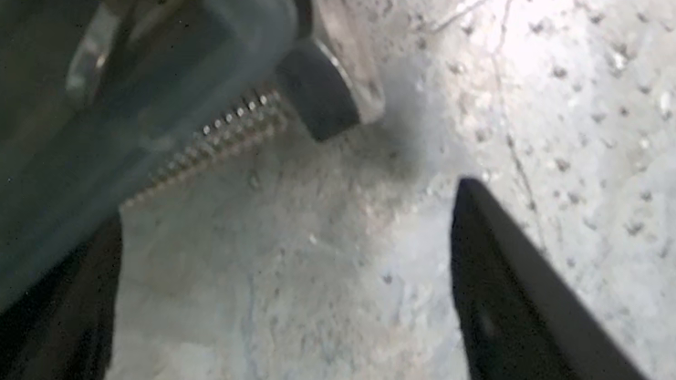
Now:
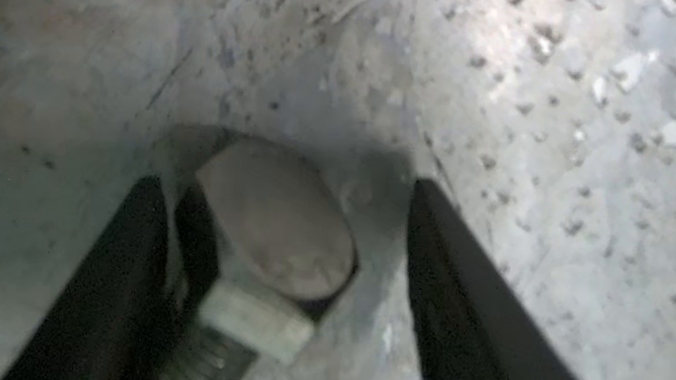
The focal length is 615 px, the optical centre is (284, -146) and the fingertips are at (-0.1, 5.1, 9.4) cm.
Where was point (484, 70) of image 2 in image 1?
[565, 80]
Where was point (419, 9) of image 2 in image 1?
[510, 22]
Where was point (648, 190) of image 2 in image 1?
out of view
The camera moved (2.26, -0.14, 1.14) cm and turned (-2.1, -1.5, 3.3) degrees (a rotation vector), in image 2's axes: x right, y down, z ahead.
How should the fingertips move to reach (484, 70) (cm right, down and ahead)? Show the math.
In image 1: (565, 80)
Lens distortion: small
Corrected for the turn = (565, 80) rotated by (2.1, 1.5, -3.3) degrees = (593, 41)
Disparity in x = 593 - 484 = 109 px
Pixels from centre = 593 - 284 = 309 px
Depth = (focal length * move right - pixels from centre * move ahead) / disparity = (615 * 2.26 - 309 * 1.14) / 109 = (1389.9 - 352.26) / 109 = 1037.64 / 109 = 9.5 cm
Right of the camera: about 3.1 cm
Down from the camera: about 3.1 cm
Offset = (right, down, depth) - fingertips = (3.1, 3.1, 9.5) - (-0.1, 5.1, 9.4) = (3.2, -2.0, 0.1) cm
If I closed now, would that point be between the fingertips? maybe
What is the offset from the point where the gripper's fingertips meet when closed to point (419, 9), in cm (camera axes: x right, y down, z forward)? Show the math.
In image 1: (510, 22)
Lens distortion: small
Corrected for the turn = (510, 22) rotated by (2.1, 1.5, -3.3) degrees = (535, -14)
Disparity in x = 535 - 419 = 116 px
Pixels from centre = 535 - 284 = 251 px
Depth = (focal length * move right - pixels from centre * move ahead) / disparity = (615 * 2.26 - 251 * 1.14) / 116 = (1389.9 - 286.14) / 116 = 1103.76 / 116 = 9.5 cm
Right of the camera: about 2.1 cm
Down from the camera: about 2.2 cm
Offset = (right, down, depth) - fingertips = (2.1, 2.2, 9.5) - (-0.1, 5.1, 9.4) = (2.2, -2.9, 0.1) cm
If I closed now, would that point be between the fingertips? no
